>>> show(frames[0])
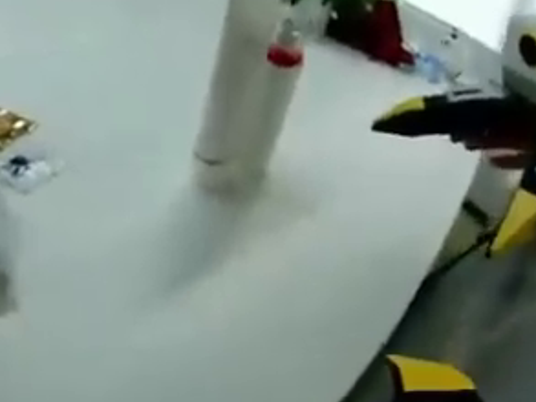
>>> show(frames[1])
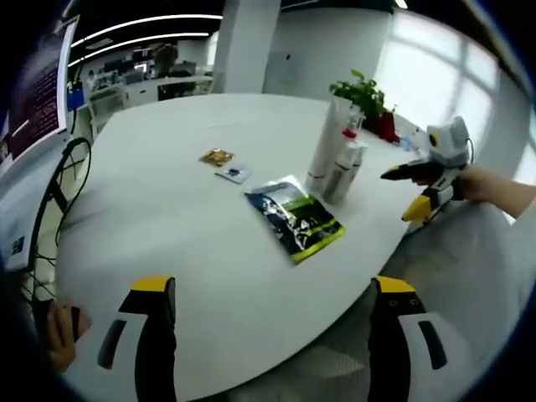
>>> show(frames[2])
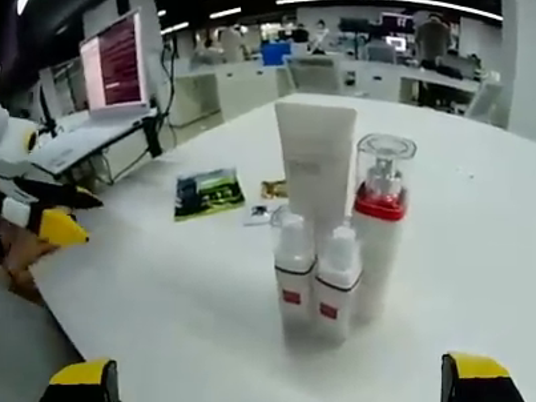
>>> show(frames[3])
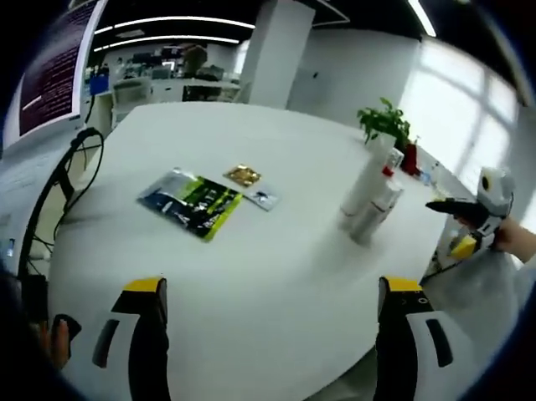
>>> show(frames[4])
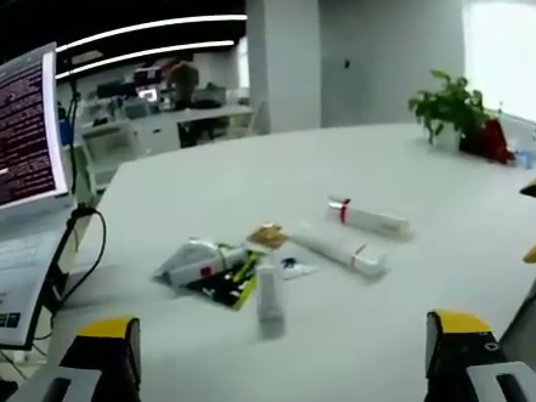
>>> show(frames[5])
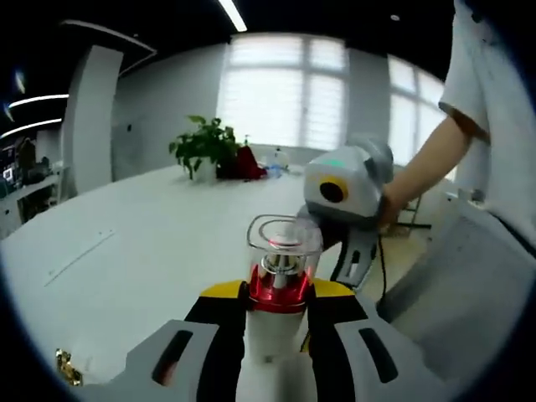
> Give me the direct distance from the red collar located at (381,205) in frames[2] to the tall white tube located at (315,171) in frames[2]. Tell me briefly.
Approximately 5.4 cm.
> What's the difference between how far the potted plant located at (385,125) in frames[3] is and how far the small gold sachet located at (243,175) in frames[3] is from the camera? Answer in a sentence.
Depth difference is 42.3 cm.
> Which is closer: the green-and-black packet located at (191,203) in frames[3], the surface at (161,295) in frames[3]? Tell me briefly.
The surface at (161,295) in frames[3], it seems.
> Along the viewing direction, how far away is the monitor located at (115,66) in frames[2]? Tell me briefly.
55.9 cm.
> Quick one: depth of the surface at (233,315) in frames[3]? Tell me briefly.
Around 16.0 cm.
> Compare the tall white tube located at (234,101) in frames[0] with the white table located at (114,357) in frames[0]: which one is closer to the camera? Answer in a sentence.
It's the white table.
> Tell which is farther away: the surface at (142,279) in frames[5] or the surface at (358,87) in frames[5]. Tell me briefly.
Farther: the surface at (358,87) in frames[5]
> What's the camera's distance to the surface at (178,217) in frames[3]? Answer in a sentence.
Its depth is about 24.0 cm.
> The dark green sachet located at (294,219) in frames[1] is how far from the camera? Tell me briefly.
Roughly 28.1 cm.
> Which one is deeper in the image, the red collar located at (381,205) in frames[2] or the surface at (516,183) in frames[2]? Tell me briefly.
Looks like the surface at (516,183) in frames[2].
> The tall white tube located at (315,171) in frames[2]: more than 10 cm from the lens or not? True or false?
true
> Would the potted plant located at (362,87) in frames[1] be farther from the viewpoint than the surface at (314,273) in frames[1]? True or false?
true
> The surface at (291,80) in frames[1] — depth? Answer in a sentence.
That's 278.6 cm.
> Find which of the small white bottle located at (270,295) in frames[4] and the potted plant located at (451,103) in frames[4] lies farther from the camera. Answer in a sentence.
The more distant is the potted plant.
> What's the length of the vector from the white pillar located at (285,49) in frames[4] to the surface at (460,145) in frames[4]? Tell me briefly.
242.6 cm
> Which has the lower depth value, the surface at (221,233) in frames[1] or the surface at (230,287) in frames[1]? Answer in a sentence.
The surface at (230,287) in frames[1] is in front.
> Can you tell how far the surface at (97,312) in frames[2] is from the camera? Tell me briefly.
Approximately 28.1 cm.
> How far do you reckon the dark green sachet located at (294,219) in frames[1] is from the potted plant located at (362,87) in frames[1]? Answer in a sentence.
They're about 98.8 cm apart.
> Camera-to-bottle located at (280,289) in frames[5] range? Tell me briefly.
Estimated at 8.5 cm.
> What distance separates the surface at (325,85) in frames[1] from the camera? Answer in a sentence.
That's 237.7 cm.
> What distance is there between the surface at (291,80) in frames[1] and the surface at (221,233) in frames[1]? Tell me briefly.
roughly 346.0 cm
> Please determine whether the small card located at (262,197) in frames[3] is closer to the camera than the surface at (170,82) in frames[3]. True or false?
true
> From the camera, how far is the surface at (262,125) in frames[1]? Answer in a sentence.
It's roughly 58.8 cm from the lens.
